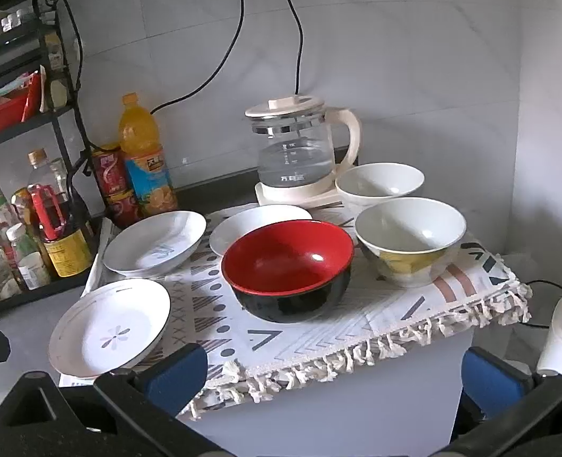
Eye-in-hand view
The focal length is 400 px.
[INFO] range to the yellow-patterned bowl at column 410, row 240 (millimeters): 575
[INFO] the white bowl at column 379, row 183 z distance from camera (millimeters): 725
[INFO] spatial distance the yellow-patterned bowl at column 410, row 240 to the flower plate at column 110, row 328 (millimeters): 473
